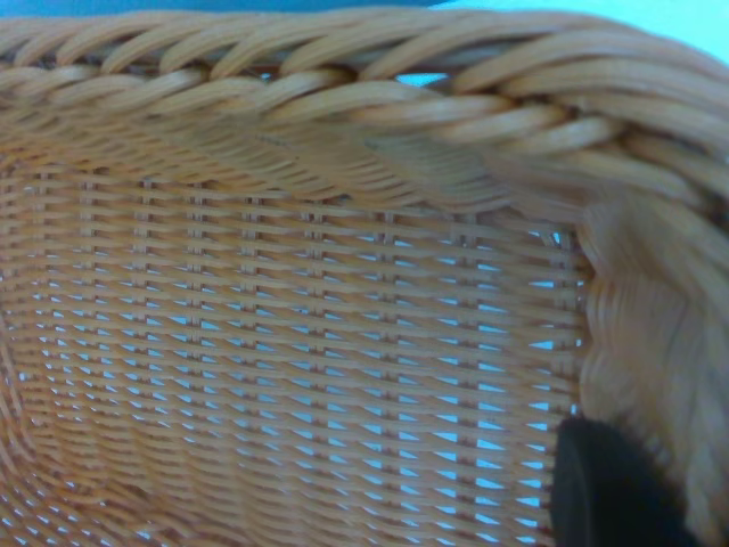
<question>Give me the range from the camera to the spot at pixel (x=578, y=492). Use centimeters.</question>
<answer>Roughly 10.5 cm from the viewpoint.</answer>
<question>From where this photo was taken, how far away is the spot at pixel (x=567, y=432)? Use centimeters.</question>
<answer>Roughly 11.9 cm.</answer>
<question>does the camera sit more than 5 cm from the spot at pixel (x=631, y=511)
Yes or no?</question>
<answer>yes</answer>
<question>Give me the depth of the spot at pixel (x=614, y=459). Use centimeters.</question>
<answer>10.5 cm.</answer>
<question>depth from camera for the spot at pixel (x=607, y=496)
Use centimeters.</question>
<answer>Somewhere near 9.6 cm.</answer>
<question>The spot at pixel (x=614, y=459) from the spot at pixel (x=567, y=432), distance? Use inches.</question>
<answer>~0.6 in</answer>
